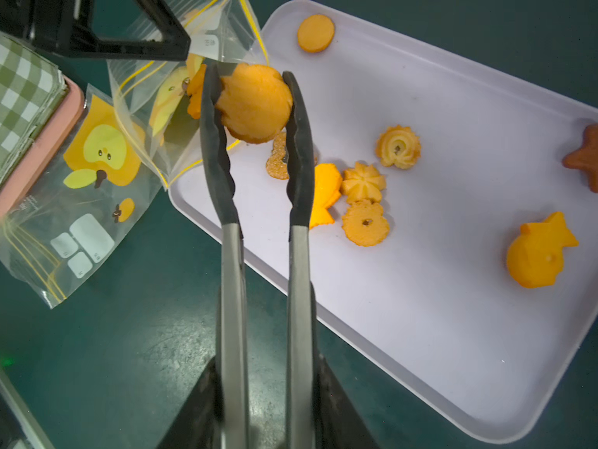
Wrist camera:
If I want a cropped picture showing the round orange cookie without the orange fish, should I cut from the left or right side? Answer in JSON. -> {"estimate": "right"}
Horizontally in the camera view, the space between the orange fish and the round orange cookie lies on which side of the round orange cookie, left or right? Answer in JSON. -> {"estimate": "right"}
